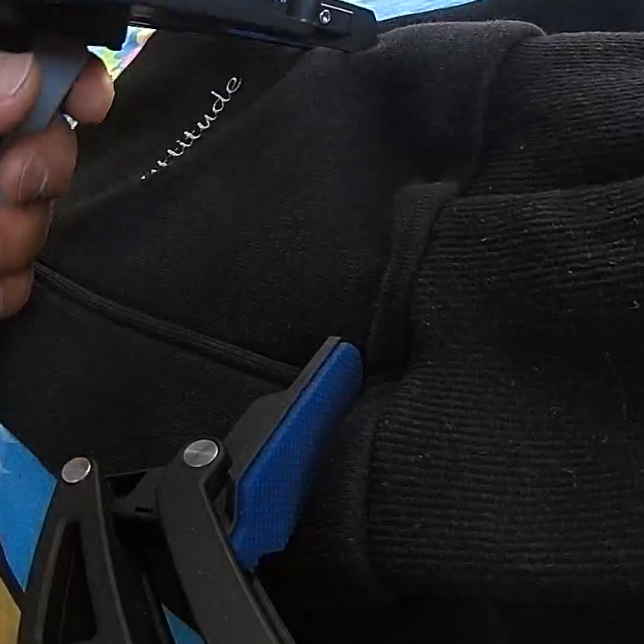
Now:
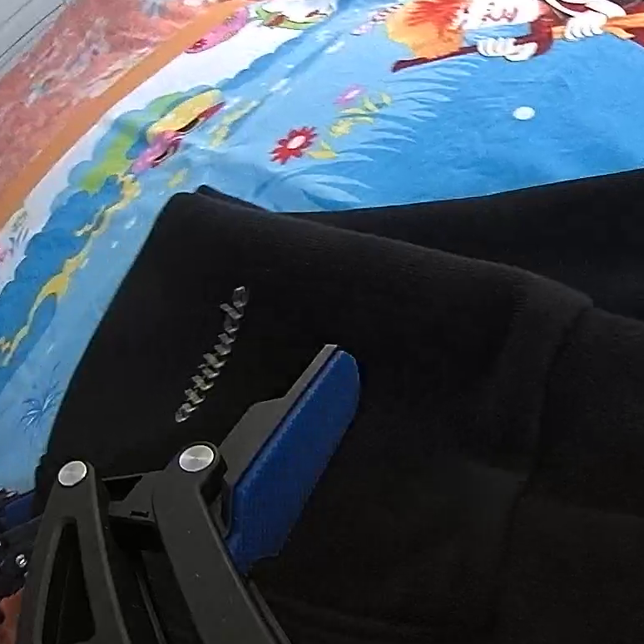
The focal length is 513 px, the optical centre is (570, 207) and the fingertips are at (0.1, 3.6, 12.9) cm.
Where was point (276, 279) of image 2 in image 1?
[262, 72]
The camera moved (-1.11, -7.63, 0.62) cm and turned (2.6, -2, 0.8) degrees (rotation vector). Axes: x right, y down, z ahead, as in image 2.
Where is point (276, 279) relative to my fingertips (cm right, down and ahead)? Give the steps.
Match in image 1: (262, 72)
Lens distortion: too large to triangulate
Depth by eye ≈ 17.3 cm
Right of the camera ≈ -11.3 cm
Down from the camera ≈ 2.8 cm
From the fingertips = (right, down, depth) − fingertips = (-11.3, 2.8, 17.3) − (0.1, 3.6, 12.9) = (-11.4, -0.8, 4.4) cm
Would the fingertips close on that exact spot? no
